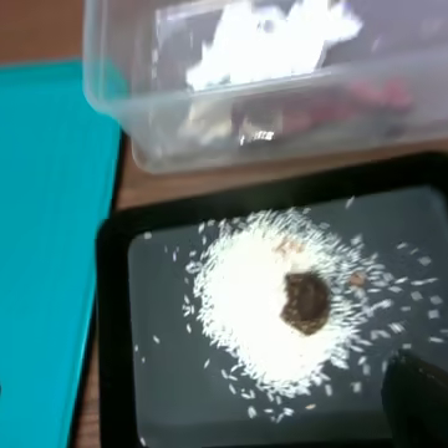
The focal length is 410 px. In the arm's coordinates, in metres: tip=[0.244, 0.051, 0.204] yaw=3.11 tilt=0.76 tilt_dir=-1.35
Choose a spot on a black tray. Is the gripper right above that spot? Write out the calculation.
Black tray: at (118, 325)
Spot straight below the gripper: (257, 355)
Error right in the picture: about -0.106 m
Error up in the picture: about 0.023 m
Picture right, in the arm's axes = (cos(yaw), sin(yaw)) = (cos(3.11), sin(3.11)) = (-1.000, 0.032)
Picture up, in the arm's axes = (-sin(yaw), cos(yaw)) = (-0.032, -1.000)
Move = error right * picture right + error up * picture up = -0.106 * (-1.000, 0.032) + 0.023 * (-0.032, -1.000) = (0.105, -0.026) m
Goal = tip + move = (0.244, 0.051) + (0.105, -0.026) = (0.349, 0.025) m
Distance to move = sqrt(0.105^2 + (-0.026)^2) = 0.108 m
Lined up (within 0.02 m)? 0.108 >= 0.02, so no
